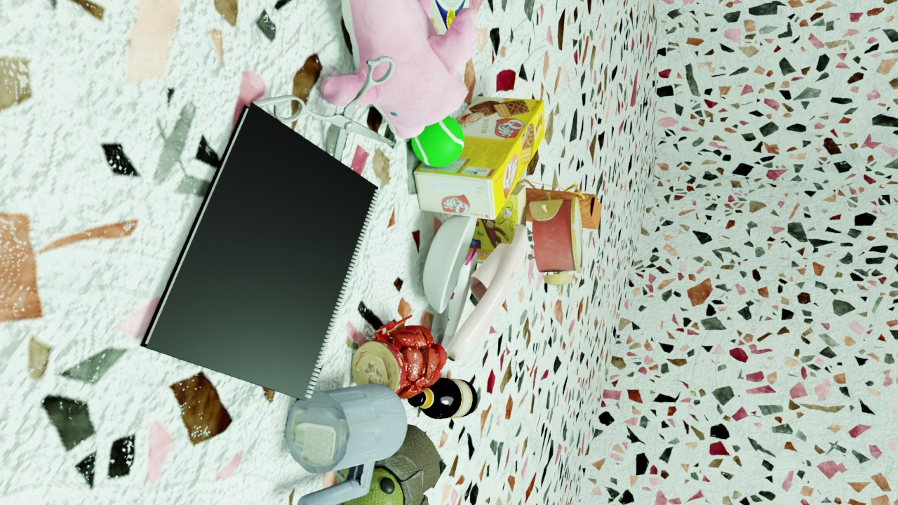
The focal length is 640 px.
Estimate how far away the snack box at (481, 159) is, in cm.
89.1
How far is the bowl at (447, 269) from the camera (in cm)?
87.6
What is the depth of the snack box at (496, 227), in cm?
100.4
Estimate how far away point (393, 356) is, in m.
0.721
